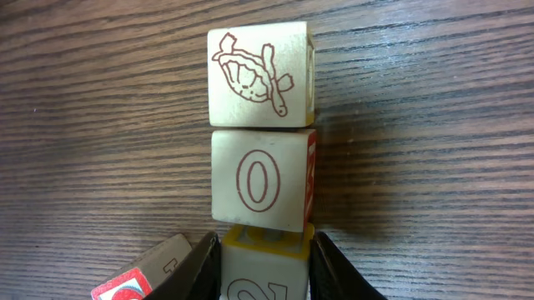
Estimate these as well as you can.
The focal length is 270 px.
Give me the fingertip distance to the pale block at (265, 253). Measure in meters. Just the number.
0.010
